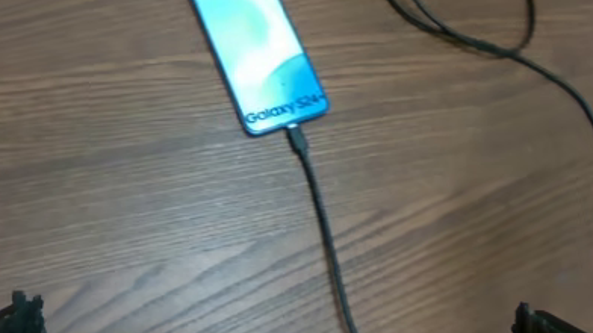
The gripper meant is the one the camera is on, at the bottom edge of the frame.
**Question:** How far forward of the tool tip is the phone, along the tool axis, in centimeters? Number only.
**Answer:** 32.5

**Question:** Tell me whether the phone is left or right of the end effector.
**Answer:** left

